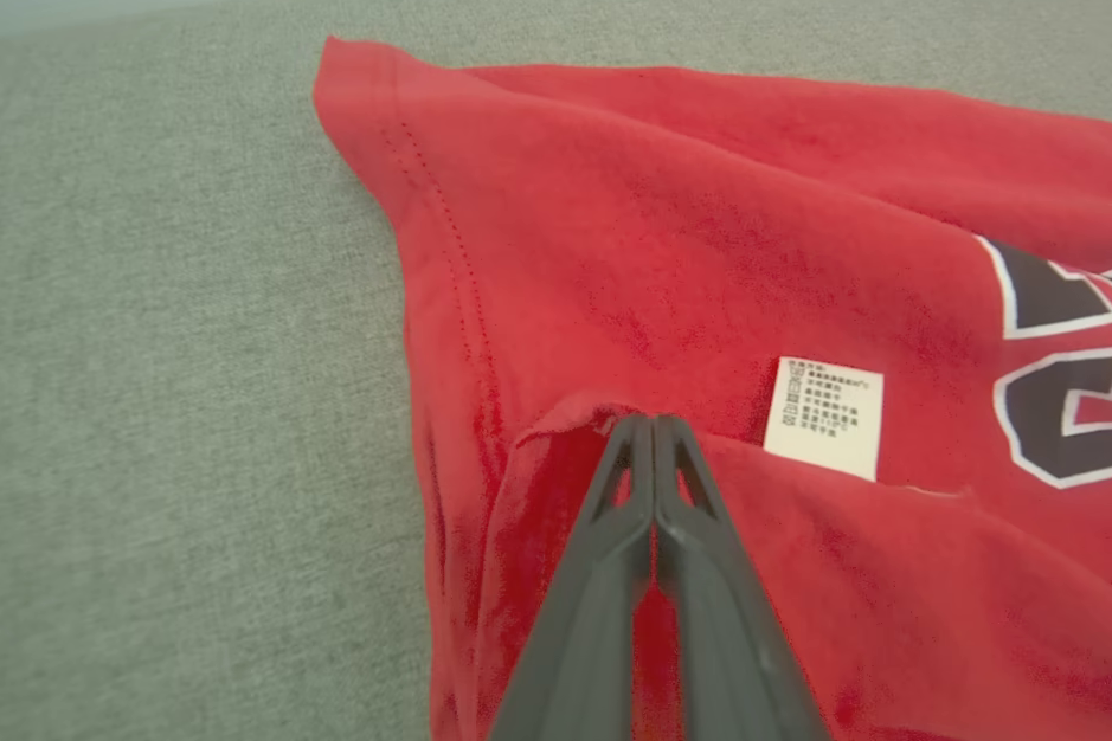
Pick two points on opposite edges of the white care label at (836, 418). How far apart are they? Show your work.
Real size ≈ 2.5 cm
Edges: (771, 406), (880, 427)
Apparent size = √((880 - 771)² + (427 - 406)²) = 111 px
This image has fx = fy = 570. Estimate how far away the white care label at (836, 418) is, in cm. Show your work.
Distance = focal length × real size / apparent size = 570 × 2.5 / 111 = 12.8 cm
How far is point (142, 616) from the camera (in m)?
0.098
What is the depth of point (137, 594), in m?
0.099
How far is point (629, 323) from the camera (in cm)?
13.3
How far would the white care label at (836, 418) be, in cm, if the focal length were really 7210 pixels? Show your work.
Distance = focal length × real size / apparent size = 7210 × 2.5 / 111 = 162.4 cm
